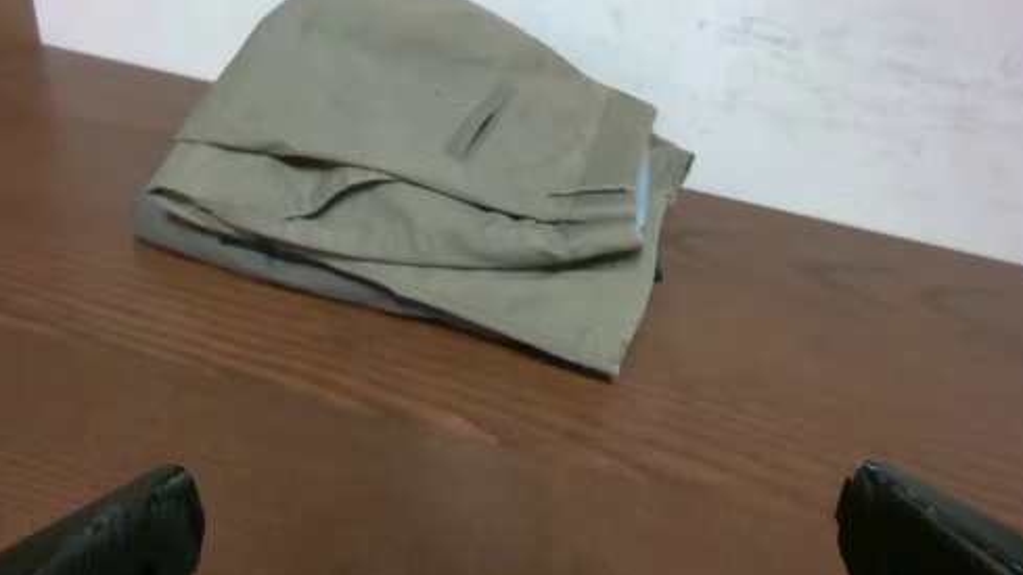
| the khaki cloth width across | 26.7 centimeters. |
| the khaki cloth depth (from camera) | 37.6 centimeters. |
